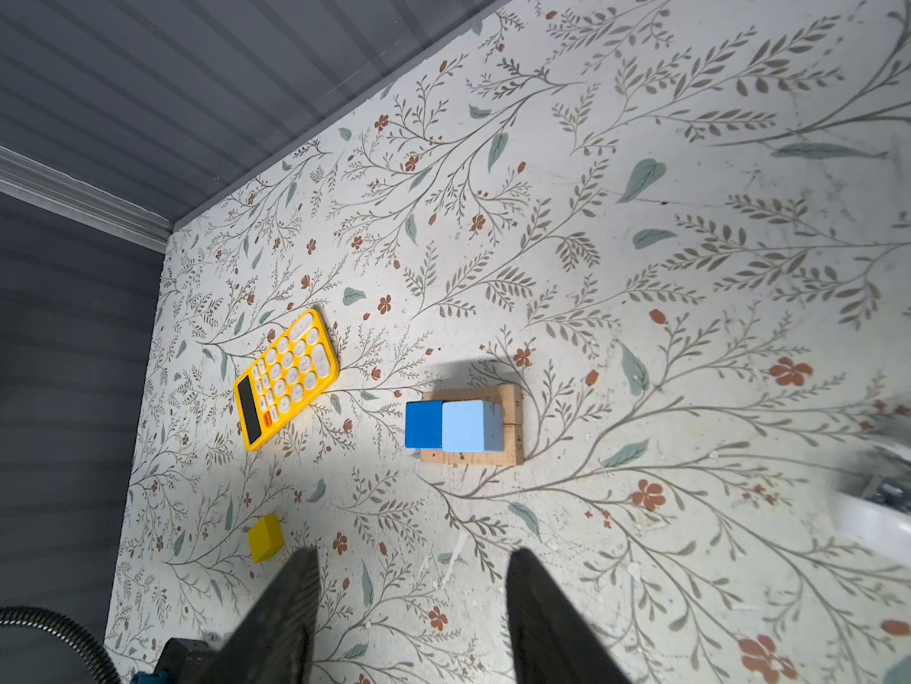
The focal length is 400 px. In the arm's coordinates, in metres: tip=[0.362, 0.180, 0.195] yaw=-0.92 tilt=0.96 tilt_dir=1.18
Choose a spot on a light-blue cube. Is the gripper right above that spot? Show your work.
Light-blue cube: at (471, 425)
Where the gripper would land: (591, 516)
Offset right in the picture: about -0.052 m
Offset up in the picture: about 0.050 m
Picture right, in the arm's axes = (cos(yaw), sin(yaw)) = (cos(-0.92), sin(-0.92)) = (0.606, -0.796)
Picture up, in the arm's axes = (-sin(yaw), cos(yaw)) = (0.796, 0.606)
Move = offset right * picture right + offset up * picture up = -0.052 * (0.606, -0.796) + 0.050 * (0.796, 0.606) = (0.008, 0.072) m
Goal = tip + move = (0.362, 0.180) + (0.008, 0.072) = (0.370, 0.252) m
Length of the move = sqrt(0.008^2 + 0.072^2) = 0.072 m
Lined up (within 0.02 m)? 0.072 >= 0.02, so no
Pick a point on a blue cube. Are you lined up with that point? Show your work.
Blue cube: at (425, 424)
Where the gripper would land: (591, 516)
Offset right in the picture: about -0.087 m
Offset up in the picture: about 0.054 m
Picture right, in the arm's axes = (cos(yaw), sin(yaw)) = (cos(-0.92), sin(-0.92)) = (0.606, -0.796)
Picture up, in the arm's axes = (-sin(yaw), cos(yaw)) = (0.796, 0.606)
Move = offset right * picture right + offset up * picture up = -0.087 * (0.606, -0.796) + 0.054 * (0.796, 0.606) = (-0.010, 0.102) m
Goal = tip + move = (0.362, 0.180) + (-0.010, 0.102) = (0.352, 0.282) m
Length of the move = sqrt((-0.010)^2 + 0.102^2) = 0.102 m
Lined up (within 0.02 m)? 0.102 >= 0.02, so no
